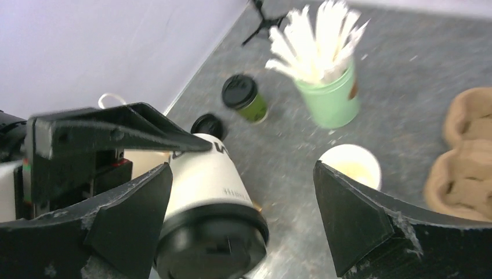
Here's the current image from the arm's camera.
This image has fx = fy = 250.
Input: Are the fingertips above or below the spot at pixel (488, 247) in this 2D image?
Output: above
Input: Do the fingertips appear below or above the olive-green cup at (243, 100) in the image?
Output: below
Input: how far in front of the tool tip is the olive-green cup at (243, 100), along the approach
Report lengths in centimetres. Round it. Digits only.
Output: 33
